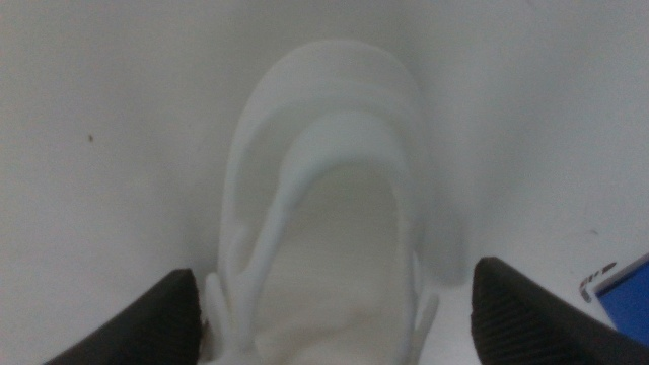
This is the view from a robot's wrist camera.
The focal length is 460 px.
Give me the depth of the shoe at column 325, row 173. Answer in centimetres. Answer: around 11.1 cm
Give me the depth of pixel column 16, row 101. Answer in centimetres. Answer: around 10.6 cm
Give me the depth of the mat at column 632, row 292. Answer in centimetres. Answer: around 11.9 cm
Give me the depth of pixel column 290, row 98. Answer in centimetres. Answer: around 10.6 cm
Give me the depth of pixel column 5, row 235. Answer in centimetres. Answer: around 11.4 cm
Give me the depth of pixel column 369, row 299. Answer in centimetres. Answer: around 12.2 cm
